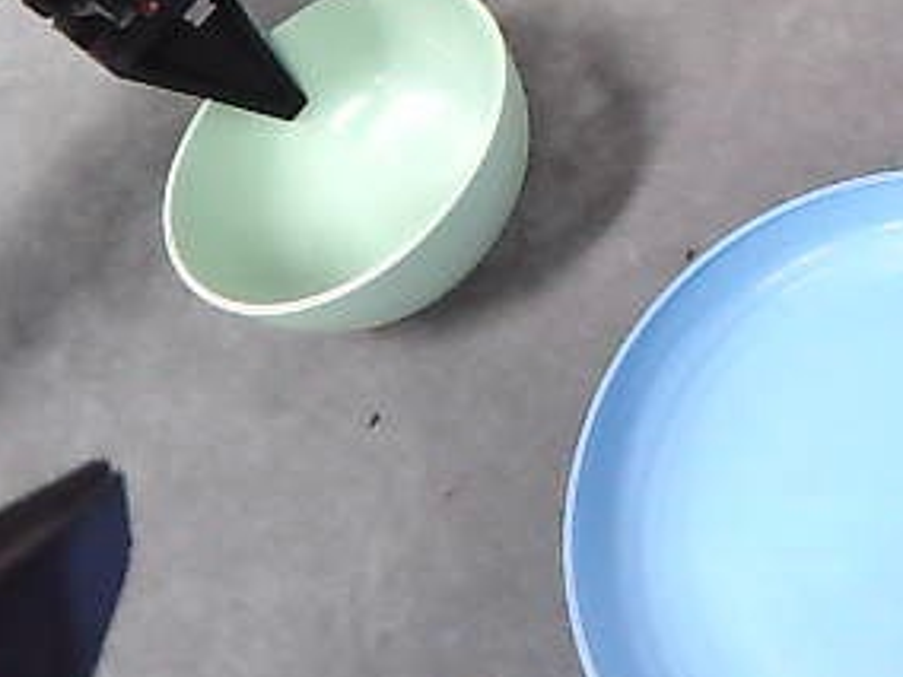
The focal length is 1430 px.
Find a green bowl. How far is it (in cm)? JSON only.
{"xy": [351, 214], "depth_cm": 52.3}
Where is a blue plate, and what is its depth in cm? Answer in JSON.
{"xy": [888, 627], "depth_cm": 38.5}
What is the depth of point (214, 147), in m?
0.517
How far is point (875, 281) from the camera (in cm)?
43.6
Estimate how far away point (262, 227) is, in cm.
51.6
